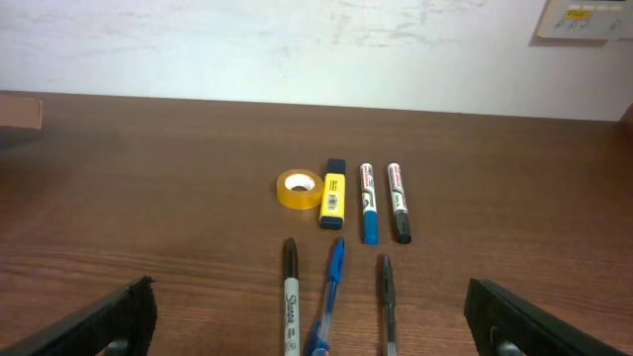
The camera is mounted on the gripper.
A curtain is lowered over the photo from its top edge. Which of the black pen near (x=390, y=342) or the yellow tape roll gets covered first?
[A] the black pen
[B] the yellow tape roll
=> [B]
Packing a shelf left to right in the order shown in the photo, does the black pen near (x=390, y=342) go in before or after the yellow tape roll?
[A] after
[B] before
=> [A]
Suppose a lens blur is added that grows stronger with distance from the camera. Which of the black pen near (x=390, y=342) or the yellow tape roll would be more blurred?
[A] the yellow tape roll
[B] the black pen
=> [A]
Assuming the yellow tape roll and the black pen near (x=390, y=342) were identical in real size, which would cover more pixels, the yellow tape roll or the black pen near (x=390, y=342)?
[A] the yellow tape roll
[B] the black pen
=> [B]
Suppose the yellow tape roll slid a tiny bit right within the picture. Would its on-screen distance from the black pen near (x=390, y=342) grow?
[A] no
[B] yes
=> [A]
